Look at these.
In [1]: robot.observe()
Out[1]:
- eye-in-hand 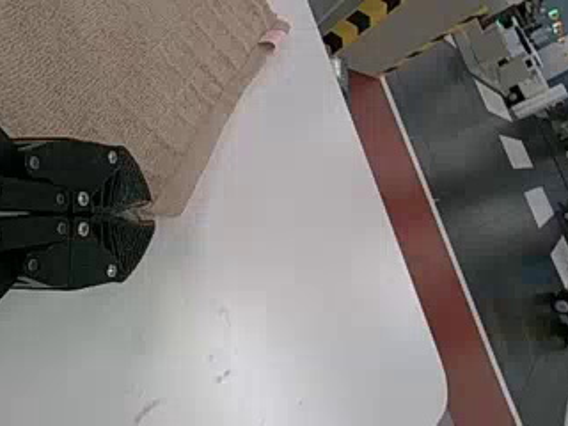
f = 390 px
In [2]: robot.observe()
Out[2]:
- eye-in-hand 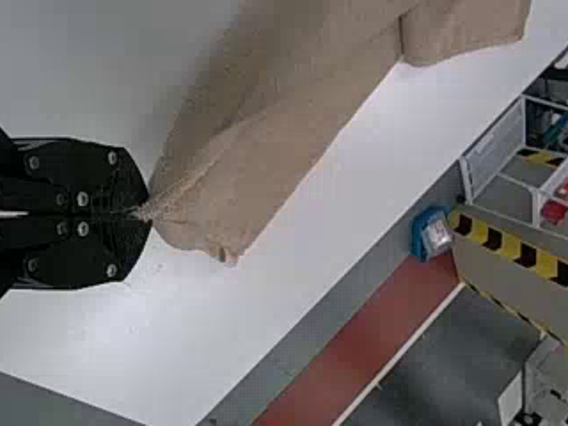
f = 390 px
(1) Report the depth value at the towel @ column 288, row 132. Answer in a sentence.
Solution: Relative to the camera, the towel @ column 288, row 132 sits at a depth of 0.425 m.
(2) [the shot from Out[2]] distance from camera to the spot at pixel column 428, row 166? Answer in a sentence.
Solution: Along the camera's viewing axis, the spot at pixel column 428, row 166 is 0.617 m out.
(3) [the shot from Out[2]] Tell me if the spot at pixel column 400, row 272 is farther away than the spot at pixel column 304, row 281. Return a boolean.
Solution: true
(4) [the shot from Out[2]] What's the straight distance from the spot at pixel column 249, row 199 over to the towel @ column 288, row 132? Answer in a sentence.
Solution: The segment joining the spot at pixel column 249, row 199 and the towel @ column 288, row 132 has a length of 0.086 m.
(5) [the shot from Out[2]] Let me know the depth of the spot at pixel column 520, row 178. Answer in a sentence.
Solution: Along the camera's viewing axis, the spot at pixel column 520, row 178 is 2.322 m out.
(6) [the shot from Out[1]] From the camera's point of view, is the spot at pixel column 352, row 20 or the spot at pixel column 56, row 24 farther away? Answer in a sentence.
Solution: When the spot at pixel column 56, row 24 and the spot at pixel column 352, row 20 are compared by camera distance, the farther is the spot at pixel column 352, row 20.
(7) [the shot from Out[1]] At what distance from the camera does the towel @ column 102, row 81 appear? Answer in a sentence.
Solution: The towel @ column 102, row 81 has a depth from the camera of 0.238 m.
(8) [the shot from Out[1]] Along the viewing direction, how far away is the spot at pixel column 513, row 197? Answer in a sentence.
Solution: The camera is separated from the spot at pixel column 513, row 197 by 4.930 m.
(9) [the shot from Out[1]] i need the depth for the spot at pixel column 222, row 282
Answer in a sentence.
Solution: As far as I can tell, the spot at pixel column 222, row 282 is 0.246 m from the camera.
